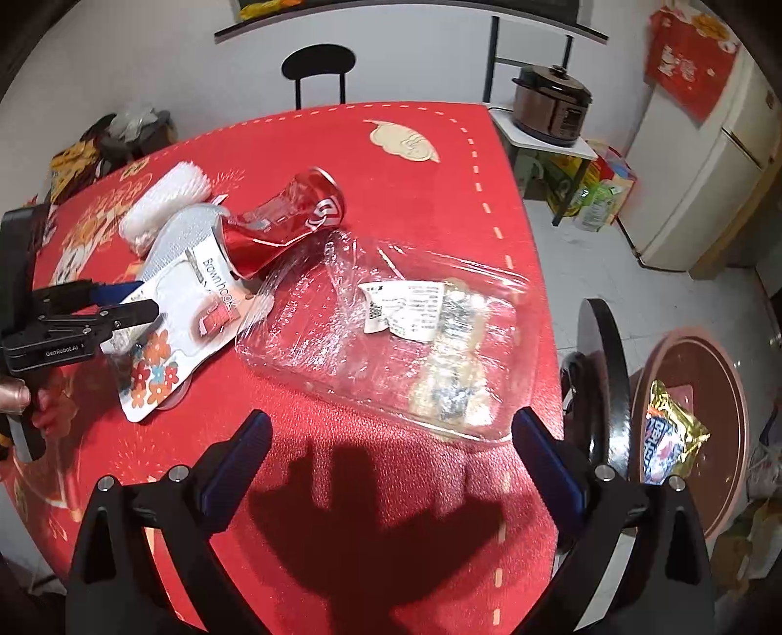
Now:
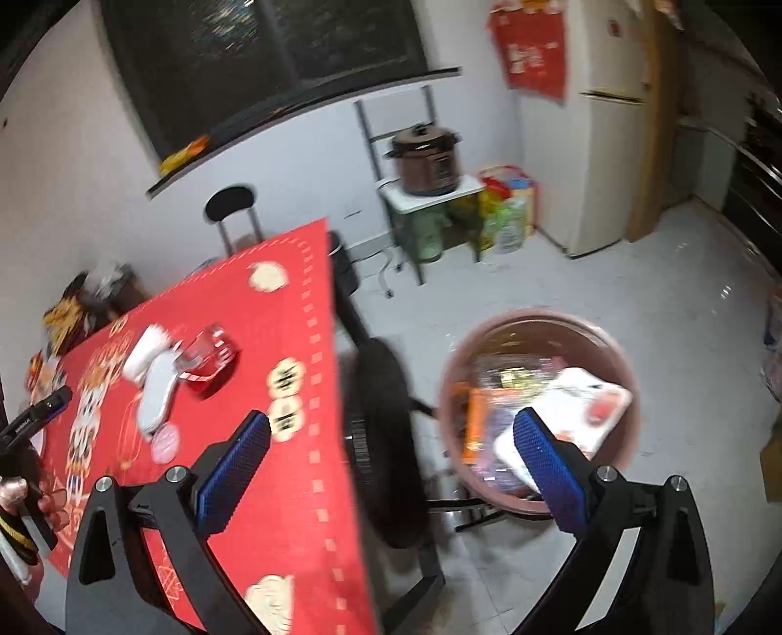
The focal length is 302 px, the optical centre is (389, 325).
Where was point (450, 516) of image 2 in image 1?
hidden
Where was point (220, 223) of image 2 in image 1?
[297, 83]
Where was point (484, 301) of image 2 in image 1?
[553, 268]
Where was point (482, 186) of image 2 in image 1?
[595, 156]
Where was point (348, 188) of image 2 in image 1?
[450, 97]
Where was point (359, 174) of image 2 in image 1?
[468, 87]
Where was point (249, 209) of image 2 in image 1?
[341, 76]
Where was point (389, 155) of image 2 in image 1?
[515, 81]
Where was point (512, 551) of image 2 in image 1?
hidden
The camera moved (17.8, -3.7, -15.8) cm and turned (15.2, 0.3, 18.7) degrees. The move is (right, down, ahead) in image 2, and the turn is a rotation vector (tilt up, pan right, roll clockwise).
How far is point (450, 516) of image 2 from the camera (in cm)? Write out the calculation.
In image 1: hidden, so can't triangulate
Estimated depth ≈ 79.4 cm
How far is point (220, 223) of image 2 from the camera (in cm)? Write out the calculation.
In image 1: (297, 83)
Lens distortion: too large to triangulate
Estimated depth ≈ 102.2 cm
